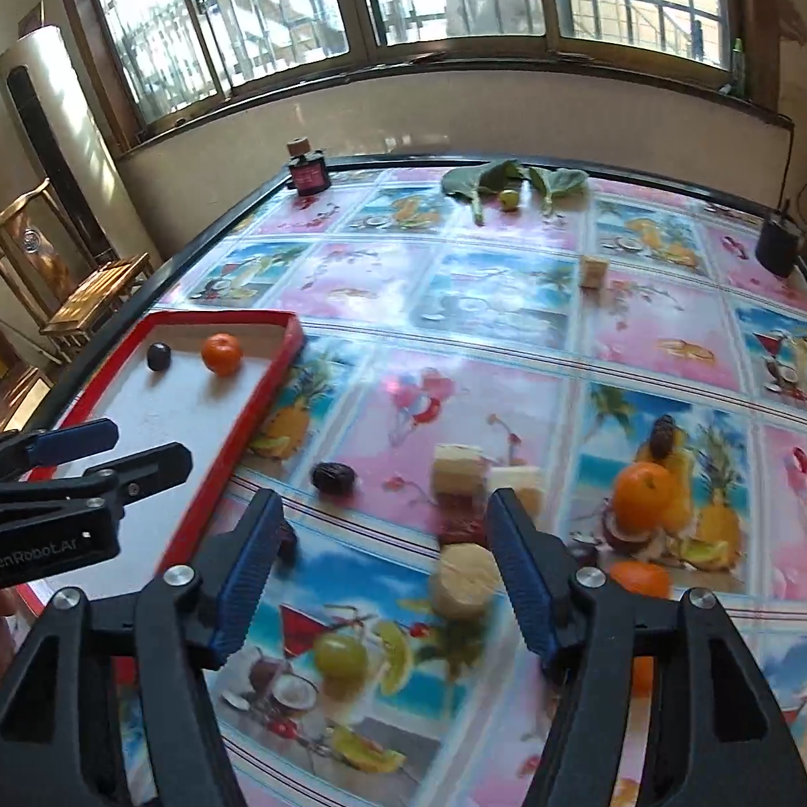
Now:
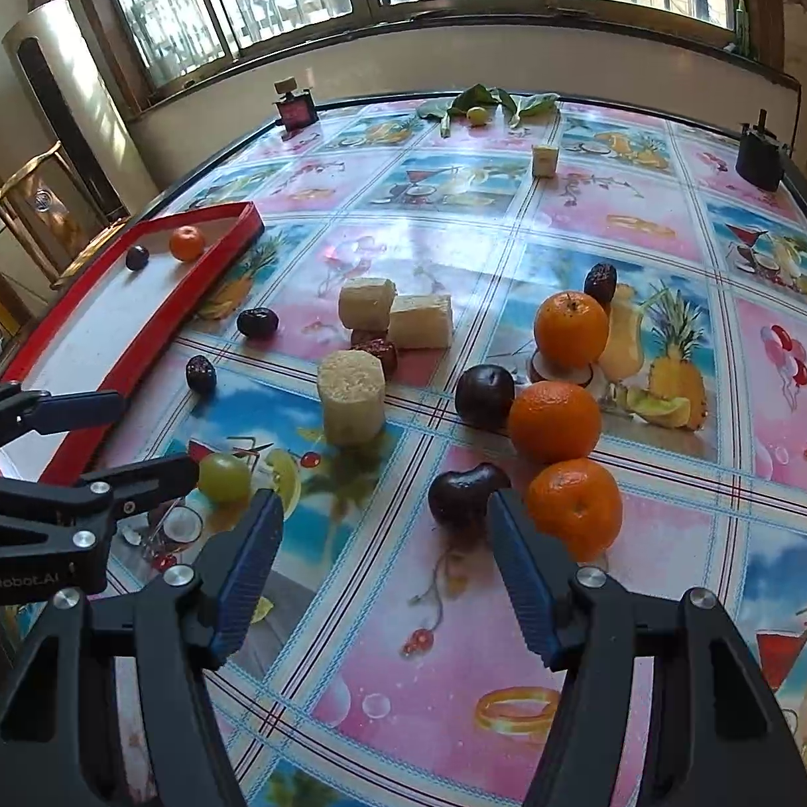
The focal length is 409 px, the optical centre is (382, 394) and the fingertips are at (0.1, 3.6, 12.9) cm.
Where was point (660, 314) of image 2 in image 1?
[707, 458]
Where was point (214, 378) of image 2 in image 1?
[296, 540]
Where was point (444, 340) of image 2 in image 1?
[535, 513]
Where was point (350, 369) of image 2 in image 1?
[469, 567]
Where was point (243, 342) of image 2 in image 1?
[316, 495]
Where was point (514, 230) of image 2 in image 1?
[575, 366]
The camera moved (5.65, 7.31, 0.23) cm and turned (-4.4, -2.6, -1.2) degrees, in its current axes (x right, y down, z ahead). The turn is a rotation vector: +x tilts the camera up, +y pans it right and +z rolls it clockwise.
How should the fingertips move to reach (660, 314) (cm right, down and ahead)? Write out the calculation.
Same point in image 1: (707, 458)
Lens distortion: too large to triangulate
Depth ≈ 18.4 cm
Right of the camera ≈ 15.3 cm
Down from the camera ≈ -4.4 cm
From the fingertips = (right, down, depth) − fingertips = (15.3, -4.4, 18.4) − (0.1, 3.6, 12.9) = (15.2, -8.0, 5.5) cm
Between the fingers? no
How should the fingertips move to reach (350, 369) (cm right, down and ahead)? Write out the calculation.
Same point in image 1: (469, 567)
Lens distortion: too large to triangulate
Depth ≈ 16.4 cm
Right of the camera = (x − centre x) × depth / focal length = (350 − 382) × 16.4 / 409 = -1.3 cm
Down from the camera = (y − centre y) × depth / focal length = (369 − 394) × 16.4 / 409 = -1.0 cm
From the fingertips = (right, down, depth) − fingertips = (-1.3, -1.0, 16.4) − (0.1, 3.6, 12.9) = (-1.4, -4.6, 3.5) cm
Between the fingers? no
